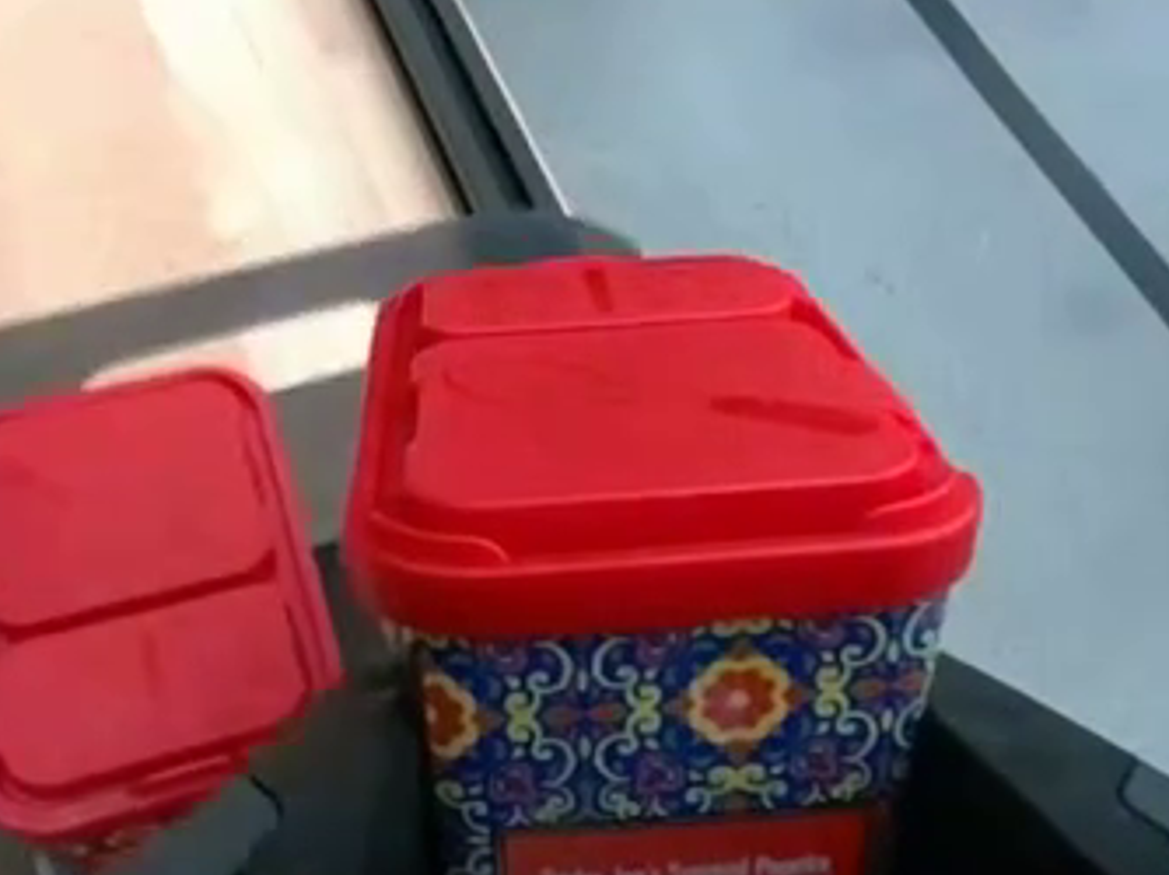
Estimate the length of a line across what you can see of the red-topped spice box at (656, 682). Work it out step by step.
True size ~ 3.7 cm
Endpoints: (418, 682), (929, 682)
Apparent size = 929 - 418 = 511 px
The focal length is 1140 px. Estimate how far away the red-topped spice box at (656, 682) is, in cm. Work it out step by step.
Distance from the camera = focal length * true size / apparent size = 1140 * 3.7 / 511 = 8.3 cm
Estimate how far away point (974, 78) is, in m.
1.692
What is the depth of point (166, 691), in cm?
14.3
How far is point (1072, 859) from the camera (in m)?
0.064
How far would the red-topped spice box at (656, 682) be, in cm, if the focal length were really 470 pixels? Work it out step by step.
Distance from the camera = focal length * true size / apparent size = 470 * 3.7 / 511 = 3.4 cm
